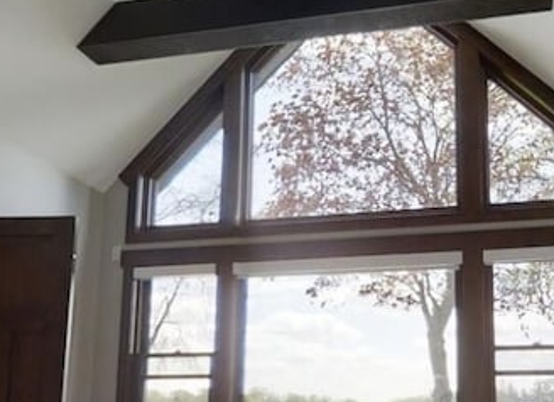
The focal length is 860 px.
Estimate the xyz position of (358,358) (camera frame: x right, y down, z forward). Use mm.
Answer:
(541, 1042, 5593)

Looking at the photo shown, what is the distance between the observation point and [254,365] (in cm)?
581

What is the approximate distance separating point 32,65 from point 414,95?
2488mm

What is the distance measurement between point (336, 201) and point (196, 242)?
3.42ft

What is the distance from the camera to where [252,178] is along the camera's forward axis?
20.1 feet

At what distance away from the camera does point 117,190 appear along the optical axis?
21.0ft

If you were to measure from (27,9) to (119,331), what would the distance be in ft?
8.04

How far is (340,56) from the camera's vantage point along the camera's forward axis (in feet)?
19.8

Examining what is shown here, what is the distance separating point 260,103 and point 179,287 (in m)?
1.45

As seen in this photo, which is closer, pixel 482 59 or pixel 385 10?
pixel 385 10

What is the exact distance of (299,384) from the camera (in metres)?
5.71

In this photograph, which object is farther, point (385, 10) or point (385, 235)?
point (385, 235)

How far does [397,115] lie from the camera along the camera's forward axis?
19.2 feet

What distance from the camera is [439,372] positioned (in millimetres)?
5385

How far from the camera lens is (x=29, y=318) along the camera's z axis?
4.68 m

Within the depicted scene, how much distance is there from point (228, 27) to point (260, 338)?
7.20 feet

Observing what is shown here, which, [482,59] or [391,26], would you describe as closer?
[391,26]

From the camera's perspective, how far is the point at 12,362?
4638 mm

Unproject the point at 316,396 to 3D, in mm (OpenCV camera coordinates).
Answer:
(265, 1304, 5661)

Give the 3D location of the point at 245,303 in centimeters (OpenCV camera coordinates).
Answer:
(-22, 71, 592)

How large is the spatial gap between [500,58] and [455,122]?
0.50 m
